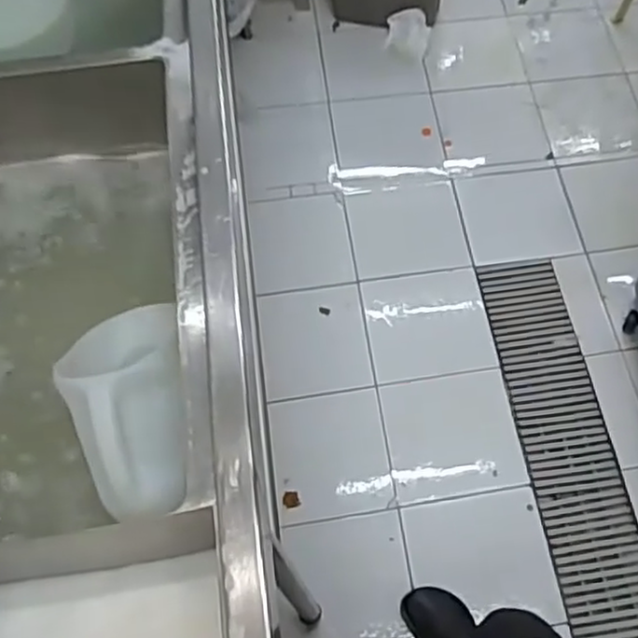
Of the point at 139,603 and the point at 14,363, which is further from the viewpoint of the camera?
the point at 14,363

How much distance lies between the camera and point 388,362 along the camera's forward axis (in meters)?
1.697

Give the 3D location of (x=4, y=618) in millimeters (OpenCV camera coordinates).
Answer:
(-330, 322, 777)

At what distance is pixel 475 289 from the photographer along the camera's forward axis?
5.841 ft

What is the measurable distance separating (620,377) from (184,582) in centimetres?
121.3

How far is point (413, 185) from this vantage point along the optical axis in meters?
1.971

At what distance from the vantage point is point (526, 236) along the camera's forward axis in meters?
1.820

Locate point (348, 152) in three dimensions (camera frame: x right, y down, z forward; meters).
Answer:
(0.096, -0.458, 2.068)

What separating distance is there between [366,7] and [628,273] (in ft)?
3.650

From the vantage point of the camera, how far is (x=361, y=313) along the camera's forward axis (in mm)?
1780

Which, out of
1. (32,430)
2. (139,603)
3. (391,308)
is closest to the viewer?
(139,603)

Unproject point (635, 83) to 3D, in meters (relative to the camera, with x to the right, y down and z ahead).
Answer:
(0.955, -0.700, 2.102)

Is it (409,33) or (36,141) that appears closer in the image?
(36,141)

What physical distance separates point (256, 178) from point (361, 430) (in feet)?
2.644

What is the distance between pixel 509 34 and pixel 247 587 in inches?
82.80

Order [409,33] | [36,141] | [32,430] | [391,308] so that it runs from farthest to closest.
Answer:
[409,33], [391,308], [36,141], [32,430]

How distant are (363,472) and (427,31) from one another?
53.42 inches

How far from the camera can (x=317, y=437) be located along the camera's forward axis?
63.22 inches

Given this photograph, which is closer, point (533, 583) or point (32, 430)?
point (32, 430)

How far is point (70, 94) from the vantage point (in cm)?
132.2

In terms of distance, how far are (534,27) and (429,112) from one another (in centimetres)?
48.0

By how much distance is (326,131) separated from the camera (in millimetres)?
2125

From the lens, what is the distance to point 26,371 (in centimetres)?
97.8
